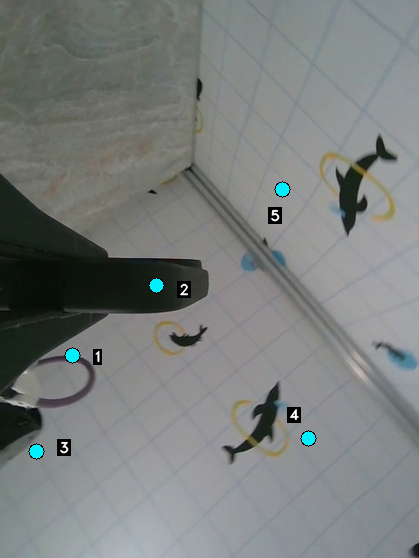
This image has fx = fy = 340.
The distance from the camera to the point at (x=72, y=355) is 736 millimetres.
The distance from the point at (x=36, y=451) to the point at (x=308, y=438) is 555 millimetres.
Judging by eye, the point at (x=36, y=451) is 678 millimetres from the camera.
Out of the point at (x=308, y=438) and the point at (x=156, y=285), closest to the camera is the point at (x=156, y=285).
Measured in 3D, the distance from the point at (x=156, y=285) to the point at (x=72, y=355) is 738 millimetres.
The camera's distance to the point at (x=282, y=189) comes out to 626 millimetres.
